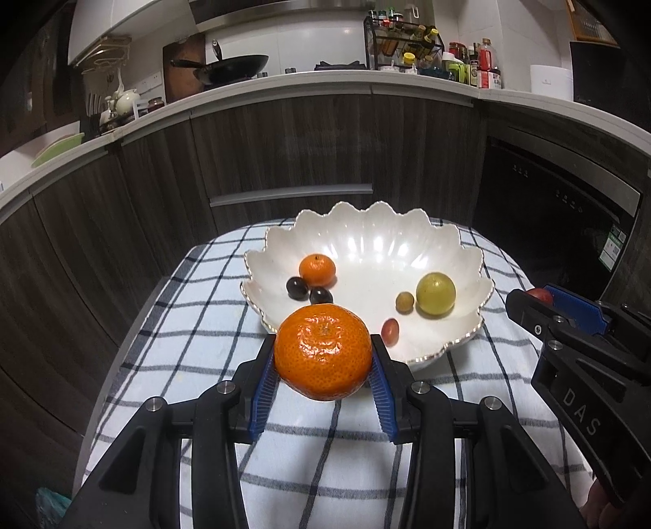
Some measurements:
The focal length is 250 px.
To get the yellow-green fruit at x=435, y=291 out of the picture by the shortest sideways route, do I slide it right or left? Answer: Right.
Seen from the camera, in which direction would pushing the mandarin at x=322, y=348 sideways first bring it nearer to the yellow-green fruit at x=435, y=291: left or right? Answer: Right.
